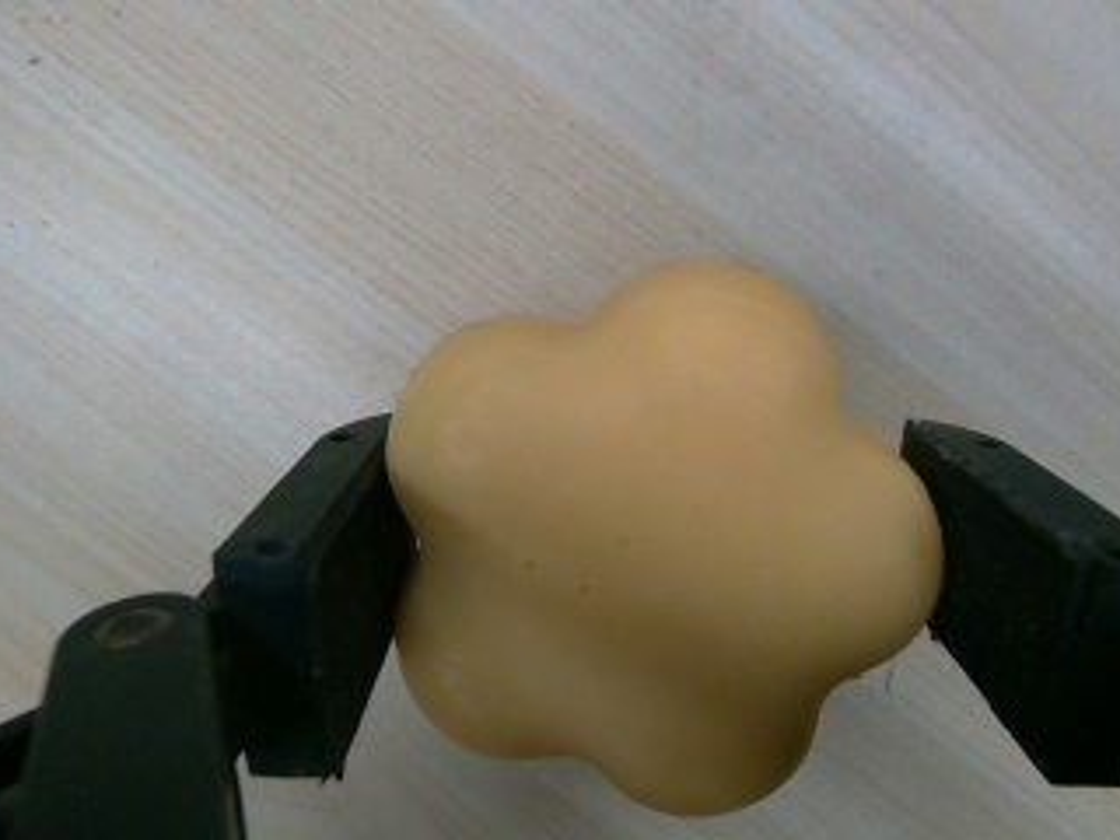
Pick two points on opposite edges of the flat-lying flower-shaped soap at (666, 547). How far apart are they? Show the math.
Physical size ≈ 5.9 cm
Opposite edges: (401, 626), (911, 476)
Apparent size = sqrt((911 - 401)^2 + (626 - 476)^2) = 532 px
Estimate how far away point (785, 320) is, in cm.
8.0
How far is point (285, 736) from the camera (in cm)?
7.1
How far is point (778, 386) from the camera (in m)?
0.077
